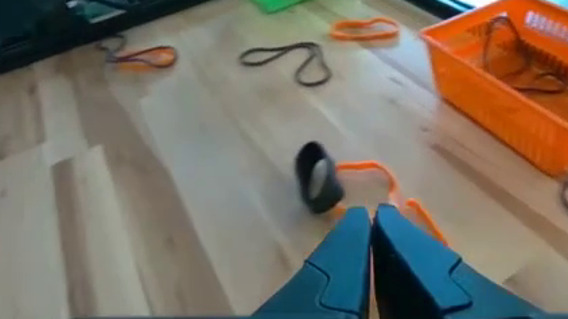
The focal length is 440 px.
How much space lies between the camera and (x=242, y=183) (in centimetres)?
33.5

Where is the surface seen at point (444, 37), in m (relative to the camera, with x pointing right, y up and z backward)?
(0.131, 0.100, -0.340)

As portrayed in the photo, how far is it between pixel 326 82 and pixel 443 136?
128mm

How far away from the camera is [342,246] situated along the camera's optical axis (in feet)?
0.257

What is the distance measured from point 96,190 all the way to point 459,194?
278mm

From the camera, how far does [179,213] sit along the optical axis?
1.071 ft

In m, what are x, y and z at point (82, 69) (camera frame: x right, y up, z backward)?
(-0.228, 0.104, -0.523)

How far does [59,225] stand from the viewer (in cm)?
34.3

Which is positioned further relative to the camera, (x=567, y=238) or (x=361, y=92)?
(x=361, y=92)

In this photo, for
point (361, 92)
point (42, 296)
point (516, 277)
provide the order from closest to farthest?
point (516, 277)
point (42, 296)
point (361, 92)

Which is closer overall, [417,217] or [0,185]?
[417,217]

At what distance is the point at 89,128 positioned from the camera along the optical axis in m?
0.429

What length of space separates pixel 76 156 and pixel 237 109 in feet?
0.477

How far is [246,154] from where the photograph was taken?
1.173 ft

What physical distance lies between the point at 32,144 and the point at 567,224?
44.6 cm

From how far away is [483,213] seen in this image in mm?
270

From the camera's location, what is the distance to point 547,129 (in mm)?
254

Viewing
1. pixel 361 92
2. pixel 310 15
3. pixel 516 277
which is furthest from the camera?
pixel 310 15

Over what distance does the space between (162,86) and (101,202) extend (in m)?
0.153

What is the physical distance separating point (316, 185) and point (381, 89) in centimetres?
12.8

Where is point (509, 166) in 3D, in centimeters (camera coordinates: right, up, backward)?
(16.0, -0.5, -29.3)

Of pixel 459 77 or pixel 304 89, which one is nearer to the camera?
pixel 459 77

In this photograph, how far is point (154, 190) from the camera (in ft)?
1.148
